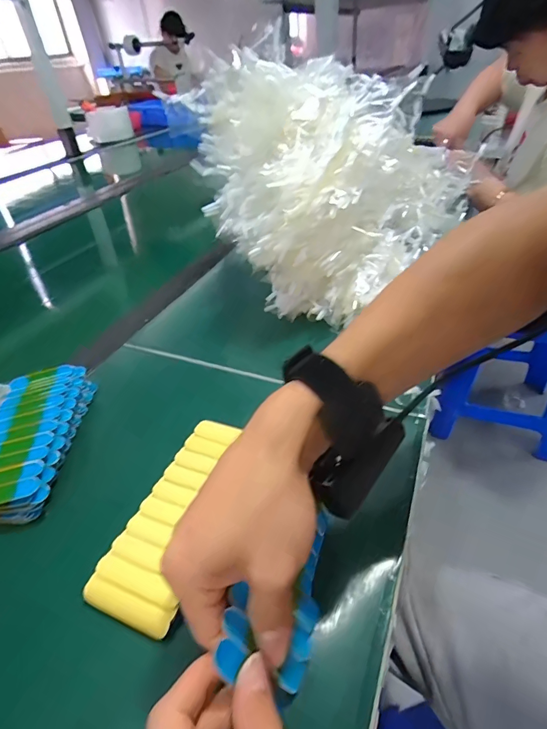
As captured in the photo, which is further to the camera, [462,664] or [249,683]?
[462,664]

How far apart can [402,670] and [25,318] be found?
137.4 centimetres

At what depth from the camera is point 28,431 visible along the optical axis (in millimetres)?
341

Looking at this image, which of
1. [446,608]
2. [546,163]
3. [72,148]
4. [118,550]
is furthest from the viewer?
[72,148]

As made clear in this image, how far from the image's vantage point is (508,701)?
385 mm

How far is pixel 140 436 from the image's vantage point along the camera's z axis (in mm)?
389

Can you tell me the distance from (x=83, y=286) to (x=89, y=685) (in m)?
1.78

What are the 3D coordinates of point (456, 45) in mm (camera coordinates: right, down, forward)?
(345, -601, 759)

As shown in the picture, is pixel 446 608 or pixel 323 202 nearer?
pixel 323 202

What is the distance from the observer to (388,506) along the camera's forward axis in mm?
313

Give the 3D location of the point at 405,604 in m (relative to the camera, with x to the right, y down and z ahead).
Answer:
(0.171, 0.312, 0.523)

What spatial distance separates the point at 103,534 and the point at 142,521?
0.324ft

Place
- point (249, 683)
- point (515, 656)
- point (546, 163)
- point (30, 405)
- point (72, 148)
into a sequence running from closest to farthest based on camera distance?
point (249, 683), point (30, 405), point (515, 656), point (546, 163), point (72, 148)

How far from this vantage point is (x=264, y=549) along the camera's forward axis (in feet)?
0.62

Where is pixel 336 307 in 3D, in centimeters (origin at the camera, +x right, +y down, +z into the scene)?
(7.3, -6.6, 46.6)

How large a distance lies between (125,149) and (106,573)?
79.09 inches

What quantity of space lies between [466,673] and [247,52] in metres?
0.73

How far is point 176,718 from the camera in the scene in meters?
0.17

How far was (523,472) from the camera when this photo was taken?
1.16 m

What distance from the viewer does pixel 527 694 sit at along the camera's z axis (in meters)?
0.38

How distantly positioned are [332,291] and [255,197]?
13.8 centimetres

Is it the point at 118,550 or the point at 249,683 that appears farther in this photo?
the point at 118,550

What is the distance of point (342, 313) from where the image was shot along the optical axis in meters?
0.45
